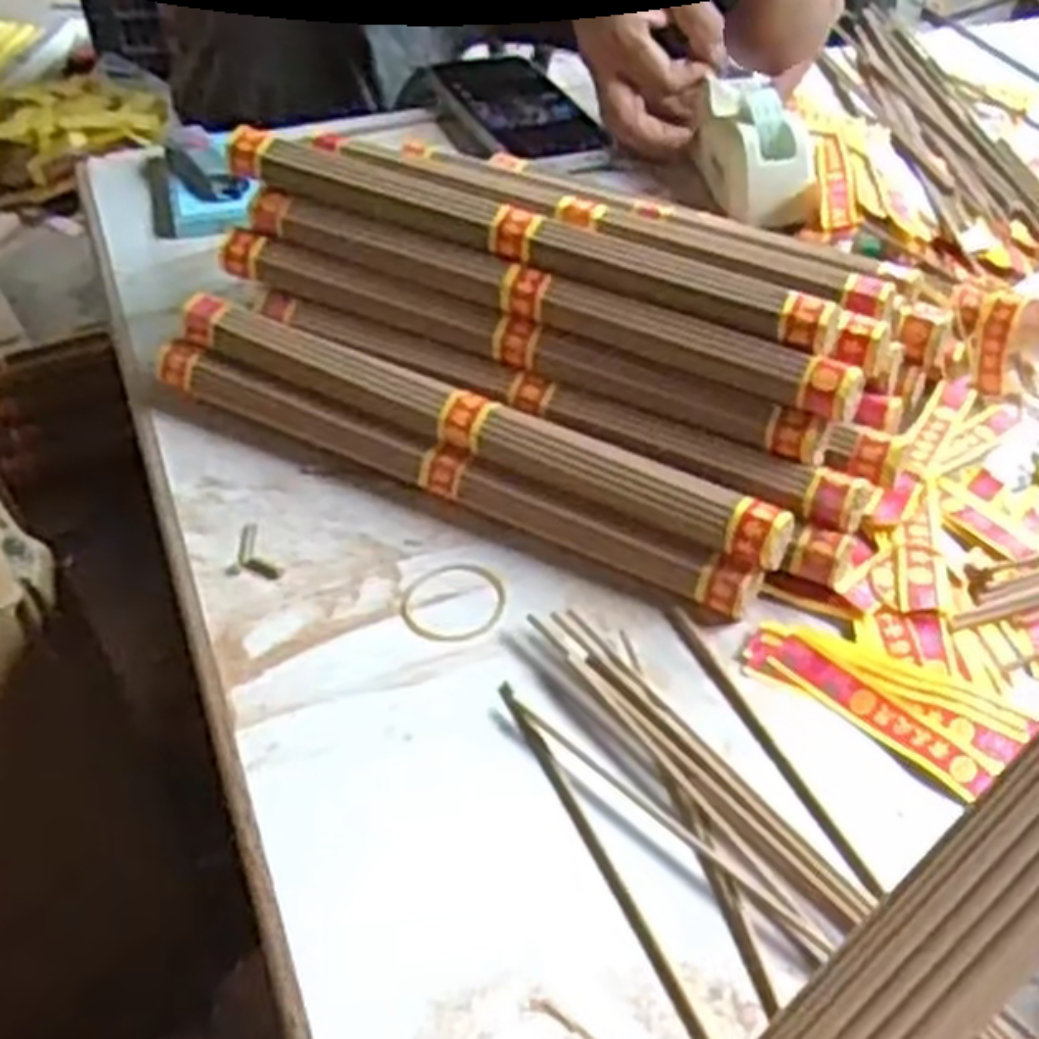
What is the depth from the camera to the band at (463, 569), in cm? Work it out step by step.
Opposite edges: (396, 602), (508, 602)
True size across the view ≈ 4.9 cm
Apparent size = 508 − 396 = 112 px
Focal length ≈ 1310 px
Depth = focal length × true size / apparent size = 1310 × 4.9 / 112 = 57.3 cm
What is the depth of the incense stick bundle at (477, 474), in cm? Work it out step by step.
Opposite edges: (169, 342), (765, 570)
True size across the view ≈ 29.9 cm
Apparent size = √((765 − 169)² + (570 − 342)²) = 638 px
Depth = focal length × true size / apparent size = 1310 × 29.9 / 638 = 61.4 cm
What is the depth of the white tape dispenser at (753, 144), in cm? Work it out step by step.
Opposite edges: (753, 77), (753, 226)
True size across the view ≈ 9.4 cm
Apparent size = 226 − 77 = 149 px
Depth = focal length × true size / apparent size = 1310 × 9.4 / 149 = 82.6 cm
